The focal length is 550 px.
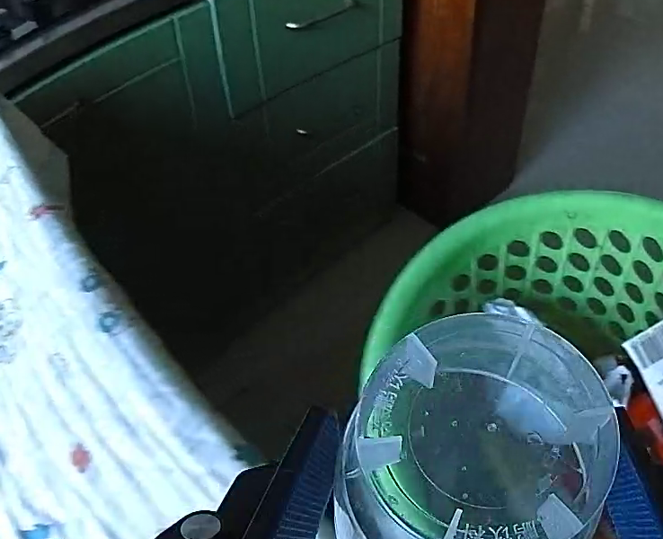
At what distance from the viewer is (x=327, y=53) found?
916 mm

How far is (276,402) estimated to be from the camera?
1.09 metres

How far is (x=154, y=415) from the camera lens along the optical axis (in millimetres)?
229

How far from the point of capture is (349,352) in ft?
3.76

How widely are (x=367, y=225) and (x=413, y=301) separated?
103.5 centimetres

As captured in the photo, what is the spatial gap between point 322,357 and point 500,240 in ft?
2.83

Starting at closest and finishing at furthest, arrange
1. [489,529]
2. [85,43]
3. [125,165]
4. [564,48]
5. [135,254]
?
[489,529]
[85,43]
[125,165]
[135,254]
[564,48]

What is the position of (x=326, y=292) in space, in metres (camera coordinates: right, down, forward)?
(-0.011, 0.051, 1.250)

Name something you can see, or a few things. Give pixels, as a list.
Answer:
- clear plastic cup (472, 476)

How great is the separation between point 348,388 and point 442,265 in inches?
32.98

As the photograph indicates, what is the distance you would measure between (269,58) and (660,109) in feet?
5.18

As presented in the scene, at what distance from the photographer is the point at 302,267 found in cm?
120.7

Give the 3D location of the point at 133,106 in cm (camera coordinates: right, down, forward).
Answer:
(-28.6, -22.1, 72.1)

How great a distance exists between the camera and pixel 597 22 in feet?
7.34

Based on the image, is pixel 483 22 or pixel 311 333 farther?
pixel 311 333

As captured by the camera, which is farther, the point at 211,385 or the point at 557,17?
the point at 557,17

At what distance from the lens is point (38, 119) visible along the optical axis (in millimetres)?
626

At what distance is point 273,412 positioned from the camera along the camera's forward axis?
1075 millimetres
